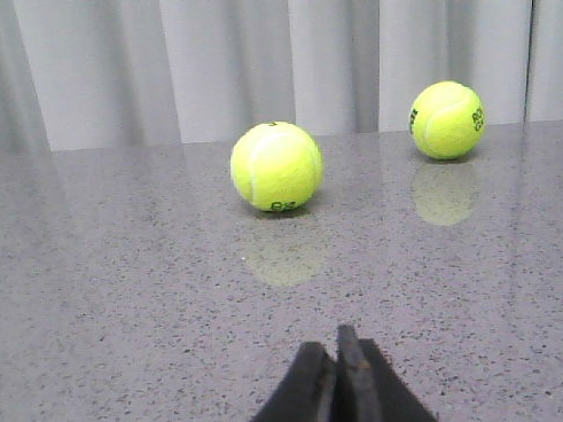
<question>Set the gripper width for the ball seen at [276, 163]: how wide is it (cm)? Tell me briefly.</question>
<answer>The estimated width of the ball seen at [276, 163] is 7.1 centimetres.</answer>
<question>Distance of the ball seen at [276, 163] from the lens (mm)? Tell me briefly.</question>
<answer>In camera coordinates, the ball seen at [276, 163] has a depth of 415 millimetres.</answer>
